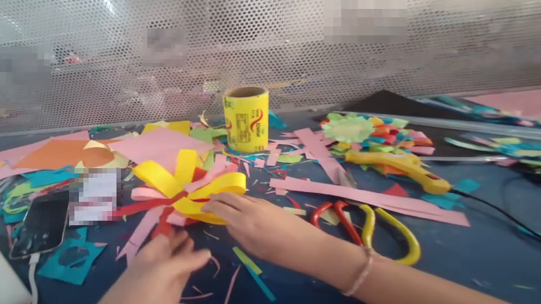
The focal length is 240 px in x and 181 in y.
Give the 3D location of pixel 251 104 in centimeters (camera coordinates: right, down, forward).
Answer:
(-3.1, -11.7, 44.8)

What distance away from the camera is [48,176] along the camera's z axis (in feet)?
1.276

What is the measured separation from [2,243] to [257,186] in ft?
1.388

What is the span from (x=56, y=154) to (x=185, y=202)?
0.432m

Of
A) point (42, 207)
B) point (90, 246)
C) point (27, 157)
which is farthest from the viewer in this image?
point (27, 157)

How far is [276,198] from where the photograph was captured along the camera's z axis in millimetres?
423

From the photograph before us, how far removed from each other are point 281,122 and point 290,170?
235 mm

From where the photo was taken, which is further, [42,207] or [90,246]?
[42,207]

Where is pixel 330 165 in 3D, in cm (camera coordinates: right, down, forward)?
(9.9, 3.0, 51.7)

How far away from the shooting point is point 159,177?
0.367m

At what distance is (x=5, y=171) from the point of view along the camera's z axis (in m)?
0.385

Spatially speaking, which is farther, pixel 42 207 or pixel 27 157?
pixel 27 157

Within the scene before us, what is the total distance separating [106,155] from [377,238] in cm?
51.0

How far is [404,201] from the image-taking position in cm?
44.4

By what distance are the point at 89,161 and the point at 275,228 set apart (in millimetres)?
451

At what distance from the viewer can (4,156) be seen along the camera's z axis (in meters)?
0.438

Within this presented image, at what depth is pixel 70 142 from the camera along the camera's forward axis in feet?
1.695

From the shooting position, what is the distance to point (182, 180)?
1.270ft

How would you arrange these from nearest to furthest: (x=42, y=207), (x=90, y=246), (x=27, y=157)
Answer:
(x=90, y=246) → (x=42, y=207) → (x=27, y=157)

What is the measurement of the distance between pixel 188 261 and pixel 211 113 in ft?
2.068

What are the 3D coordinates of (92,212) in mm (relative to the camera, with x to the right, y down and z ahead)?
(-278, 140, 327)

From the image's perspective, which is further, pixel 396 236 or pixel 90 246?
pixel 396 236

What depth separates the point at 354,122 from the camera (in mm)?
593
